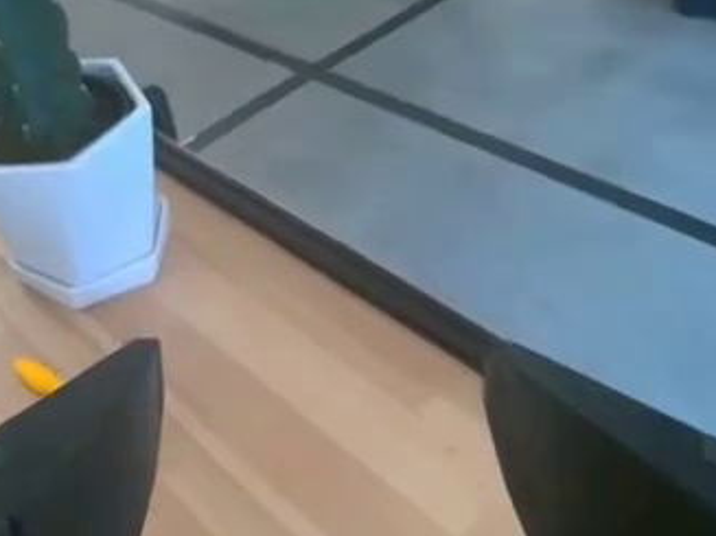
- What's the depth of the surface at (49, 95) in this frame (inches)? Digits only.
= 17.0
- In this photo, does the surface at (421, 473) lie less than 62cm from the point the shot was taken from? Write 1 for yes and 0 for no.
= 1
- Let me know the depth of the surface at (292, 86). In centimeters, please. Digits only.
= 234.1
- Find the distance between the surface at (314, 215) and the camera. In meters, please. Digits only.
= 1.877
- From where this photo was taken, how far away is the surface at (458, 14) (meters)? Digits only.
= 2.676
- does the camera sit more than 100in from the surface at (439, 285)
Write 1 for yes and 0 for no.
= 0
